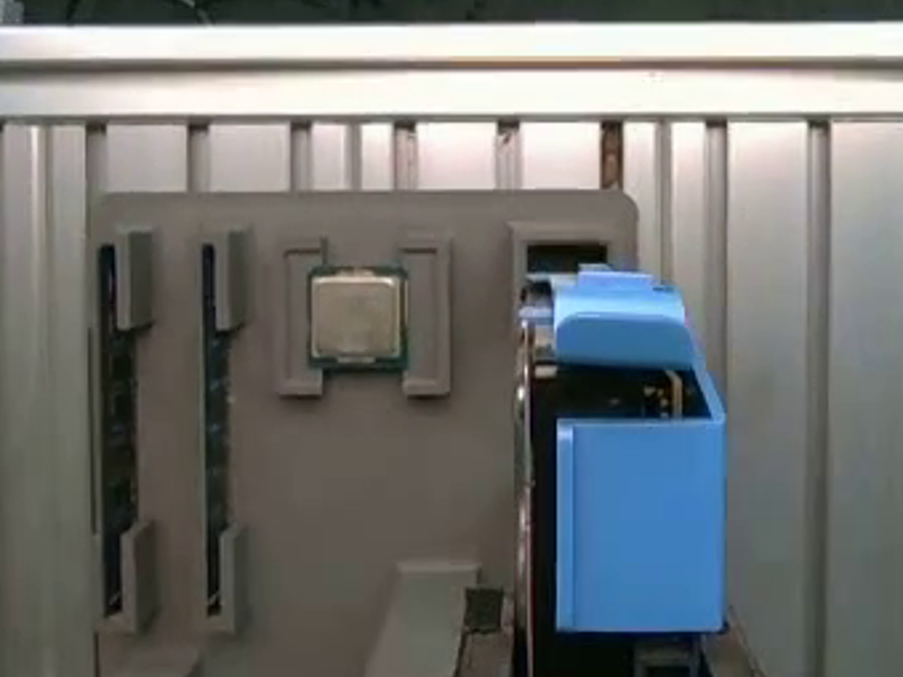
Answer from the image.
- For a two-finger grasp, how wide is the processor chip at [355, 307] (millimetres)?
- It's about 35 mm across.
